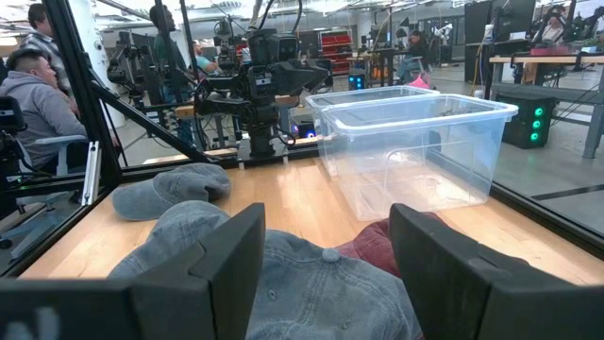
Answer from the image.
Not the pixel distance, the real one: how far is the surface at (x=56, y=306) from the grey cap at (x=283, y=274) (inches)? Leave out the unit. 9.1
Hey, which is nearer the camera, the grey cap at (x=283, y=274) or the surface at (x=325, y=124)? grey cap at (x=283, y=274)
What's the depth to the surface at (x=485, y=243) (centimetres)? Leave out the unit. 38.5
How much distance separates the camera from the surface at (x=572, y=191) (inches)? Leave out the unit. 80.6
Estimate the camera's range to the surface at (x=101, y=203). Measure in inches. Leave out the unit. 24.9
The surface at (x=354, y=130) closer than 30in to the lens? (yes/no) Yes.
